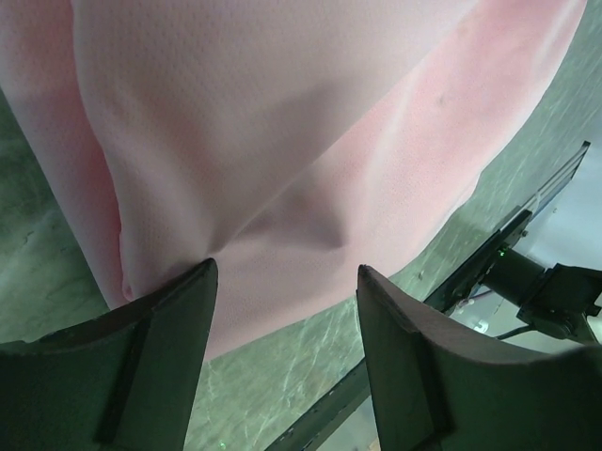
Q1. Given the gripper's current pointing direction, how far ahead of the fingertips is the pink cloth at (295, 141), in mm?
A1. The pink cloth at (295, 141): 20 mm.

